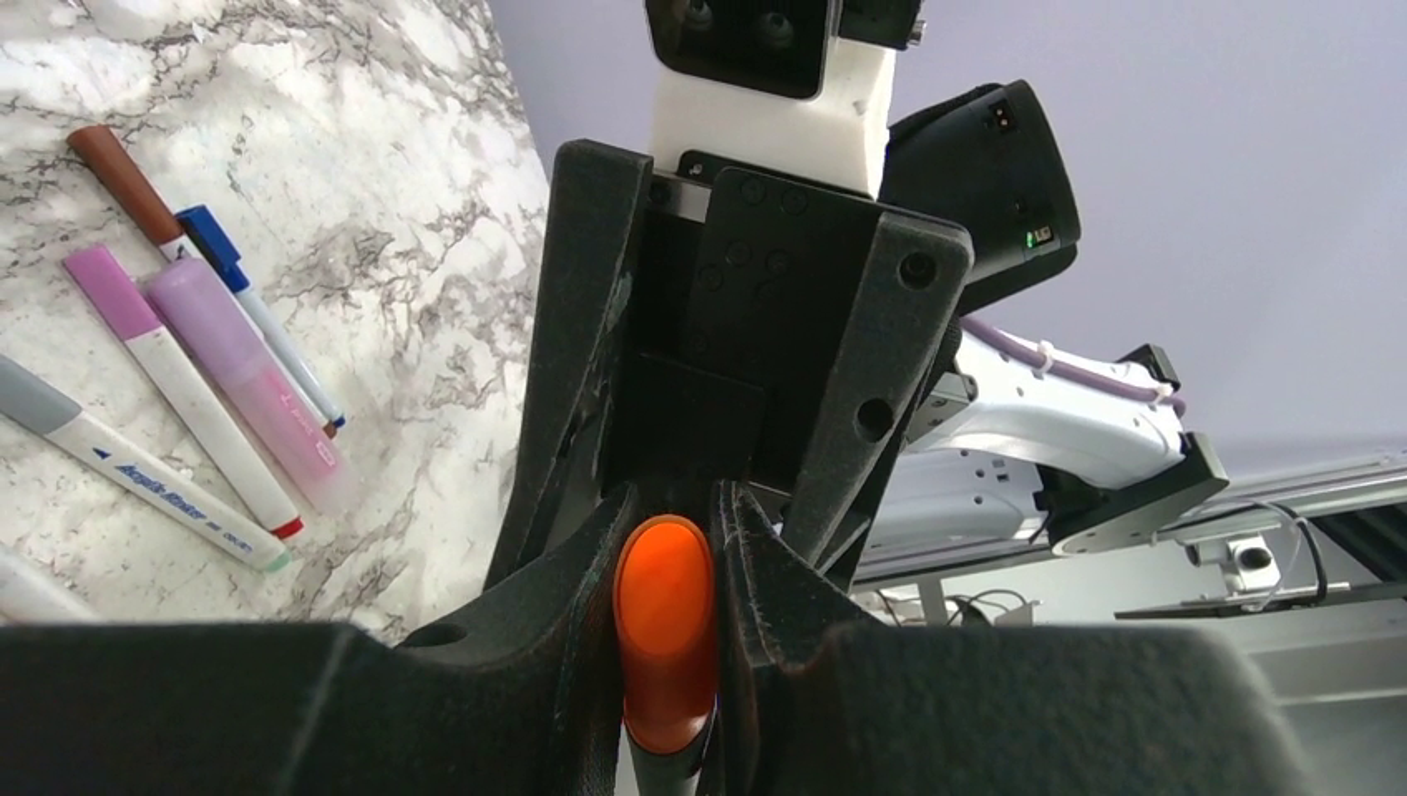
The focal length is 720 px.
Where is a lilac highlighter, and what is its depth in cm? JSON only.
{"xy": [193, 299], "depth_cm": 25.5}
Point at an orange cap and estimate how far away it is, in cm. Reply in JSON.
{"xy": [666, 630], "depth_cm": 10.3}
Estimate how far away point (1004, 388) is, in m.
0.337
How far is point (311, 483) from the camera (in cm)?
30.2
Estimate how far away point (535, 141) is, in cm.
70.1
